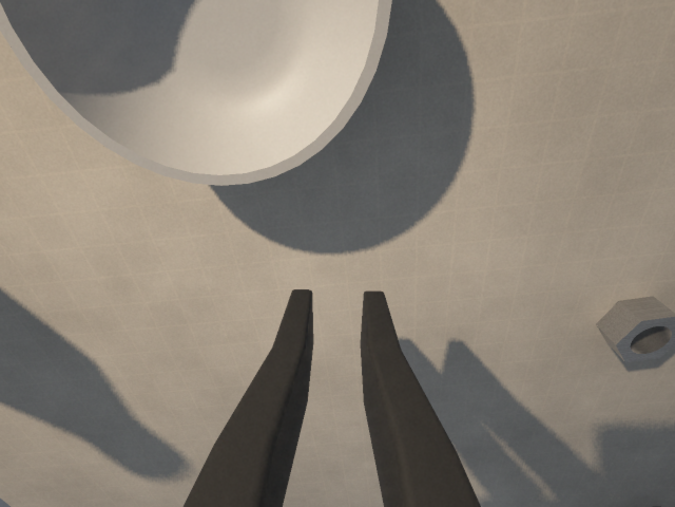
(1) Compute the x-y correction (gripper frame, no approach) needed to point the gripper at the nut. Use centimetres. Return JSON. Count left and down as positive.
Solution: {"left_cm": -12.6, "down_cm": 2.5}
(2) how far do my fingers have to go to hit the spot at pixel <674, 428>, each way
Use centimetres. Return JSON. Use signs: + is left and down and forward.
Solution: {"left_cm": -20.3, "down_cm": 12.3, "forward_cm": 4.5}
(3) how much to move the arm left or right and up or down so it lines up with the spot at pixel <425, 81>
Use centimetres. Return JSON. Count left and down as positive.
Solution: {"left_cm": -2.7, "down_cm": -6.6}
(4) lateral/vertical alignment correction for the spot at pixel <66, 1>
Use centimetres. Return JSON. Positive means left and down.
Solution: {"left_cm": 6.7, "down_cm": -8.5}
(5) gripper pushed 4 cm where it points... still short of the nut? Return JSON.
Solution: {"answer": false}
